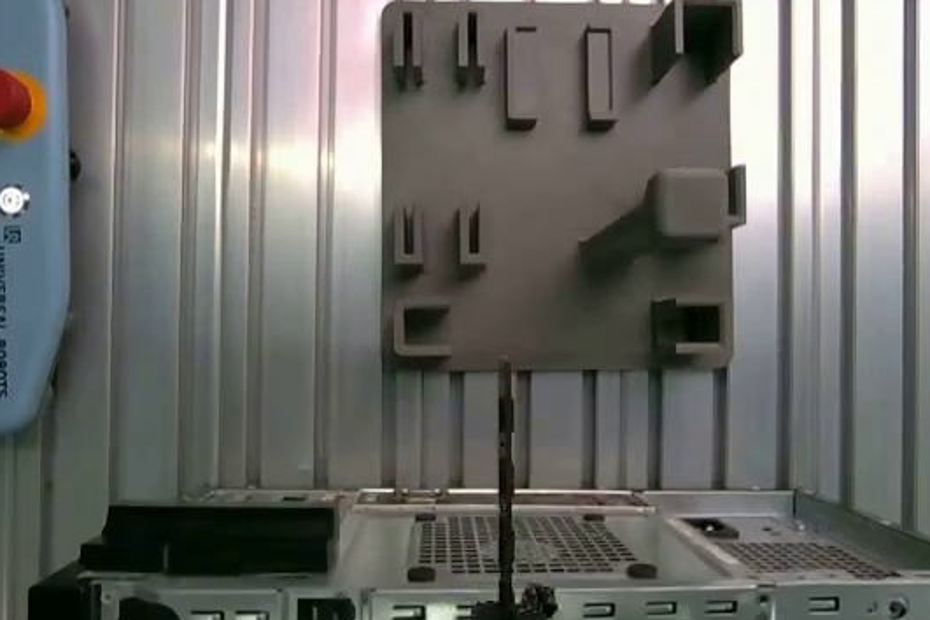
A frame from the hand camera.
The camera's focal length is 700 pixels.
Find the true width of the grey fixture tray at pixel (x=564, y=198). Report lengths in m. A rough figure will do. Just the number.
0.20
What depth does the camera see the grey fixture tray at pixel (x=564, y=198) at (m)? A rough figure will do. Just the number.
0.41
